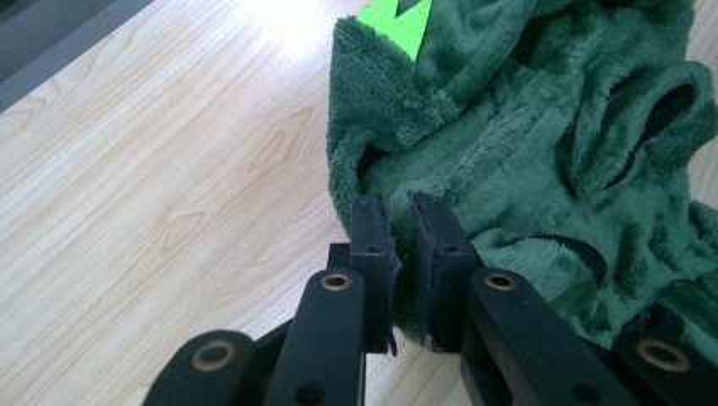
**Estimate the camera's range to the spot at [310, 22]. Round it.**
Somewhere near 0.29 m.

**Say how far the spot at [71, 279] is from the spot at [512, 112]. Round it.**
Best guess: 0.25 m.

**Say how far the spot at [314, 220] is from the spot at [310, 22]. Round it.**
0.17 m or so.

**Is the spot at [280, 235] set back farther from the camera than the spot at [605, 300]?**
Yes

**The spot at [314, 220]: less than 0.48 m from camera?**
Yes

